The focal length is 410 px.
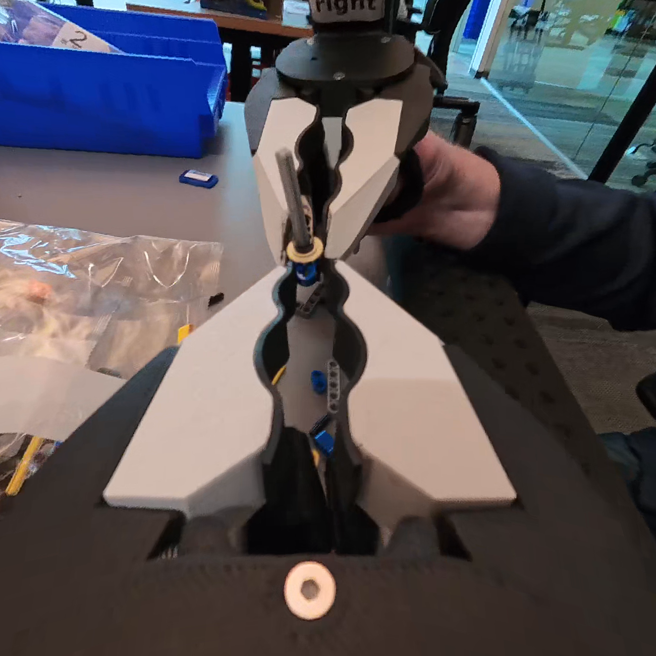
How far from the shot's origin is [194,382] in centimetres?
8.4

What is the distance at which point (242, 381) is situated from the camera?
0.278ft

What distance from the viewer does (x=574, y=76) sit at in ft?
12.344

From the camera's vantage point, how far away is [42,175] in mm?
388

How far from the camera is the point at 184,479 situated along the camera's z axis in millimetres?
66

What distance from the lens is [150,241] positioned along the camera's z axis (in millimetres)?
286

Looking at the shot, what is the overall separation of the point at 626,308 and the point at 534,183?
0.454 feet

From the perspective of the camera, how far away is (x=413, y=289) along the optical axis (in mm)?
306

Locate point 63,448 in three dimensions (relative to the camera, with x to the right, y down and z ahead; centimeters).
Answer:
(-4.7, 2.1, 7.1)

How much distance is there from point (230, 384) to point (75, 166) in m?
0.449

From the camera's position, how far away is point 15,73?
36.2 cm

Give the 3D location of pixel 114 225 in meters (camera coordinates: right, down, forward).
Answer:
(-0.189, -0.092, 0.346)

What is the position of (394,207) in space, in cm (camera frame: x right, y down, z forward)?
(3.4, -6.5, 21.3)

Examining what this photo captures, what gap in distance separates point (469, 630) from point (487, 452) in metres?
0.030

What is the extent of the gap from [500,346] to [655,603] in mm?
231

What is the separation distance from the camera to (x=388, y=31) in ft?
0.719
